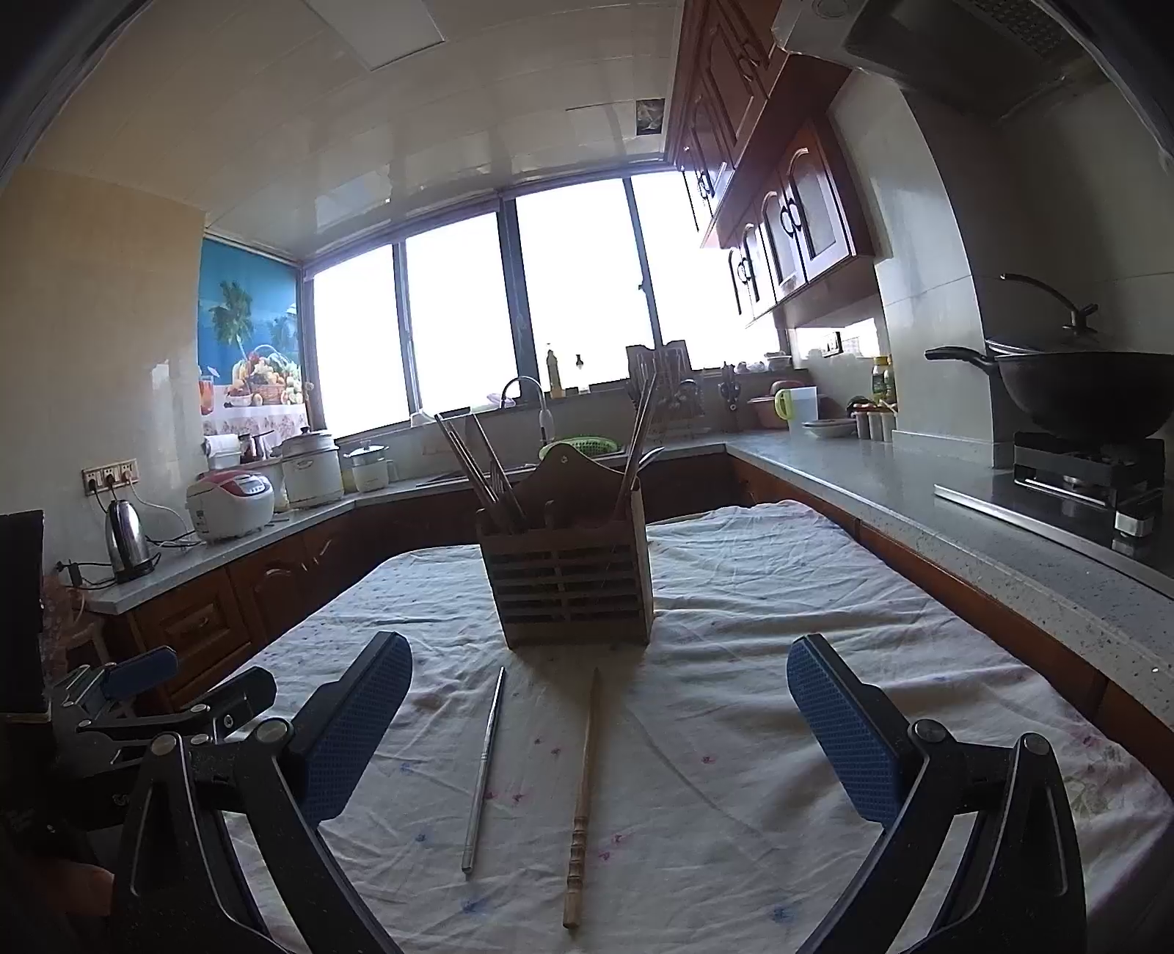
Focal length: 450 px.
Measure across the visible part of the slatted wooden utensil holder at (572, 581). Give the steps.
True size ≈ 19.2 cm
Opposite edges: (557, 445), (569, 643)
Size in pixels = √((569 − 557)² + (643 − 445)²) = 198 px
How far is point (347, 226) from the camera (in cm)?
191.5
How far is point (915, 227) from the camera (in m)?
0.594
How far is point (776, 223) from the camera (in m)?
1.197
